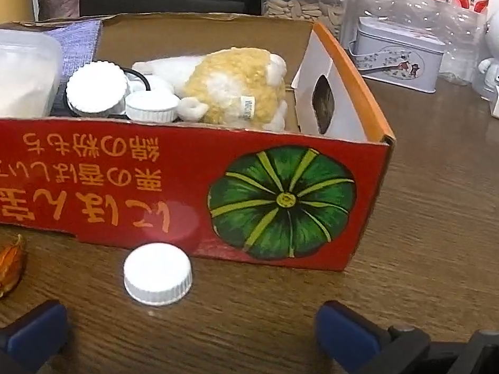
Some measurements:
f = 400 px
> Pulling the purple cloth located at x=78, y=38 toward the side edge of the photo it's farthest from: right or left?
right
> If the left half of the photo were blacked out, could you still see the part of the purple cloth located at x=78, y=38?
no
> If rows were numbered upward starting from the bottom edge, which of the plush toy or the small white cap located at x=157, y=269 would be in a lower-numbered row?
the small white cap
